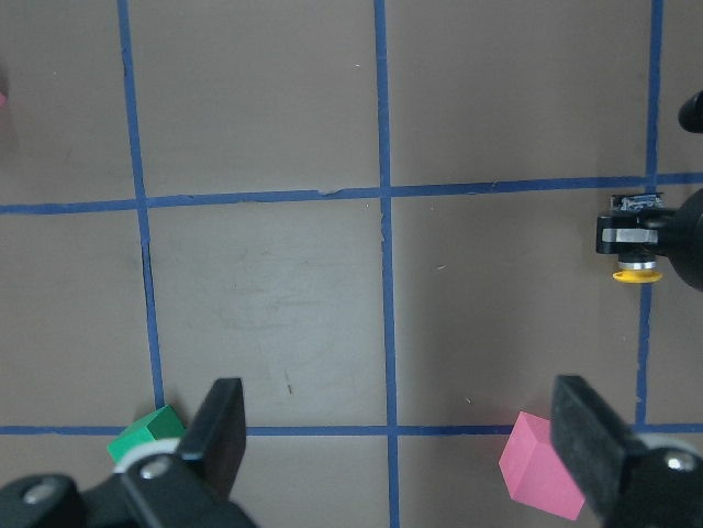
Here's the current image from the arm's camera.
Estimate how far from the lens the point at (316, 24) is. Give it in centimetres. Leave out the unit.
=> 46.3
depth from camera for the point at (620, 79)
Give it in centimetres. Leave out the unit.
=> 45.0
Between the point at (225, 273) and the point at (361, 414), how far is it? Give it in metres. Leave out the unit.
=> 0.195
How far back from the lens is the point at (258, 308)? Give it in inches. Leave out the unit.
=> 20.0
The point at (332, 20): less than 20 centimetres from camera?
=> no
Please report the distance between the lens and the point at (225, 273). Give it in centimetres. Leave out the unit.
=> 50.5
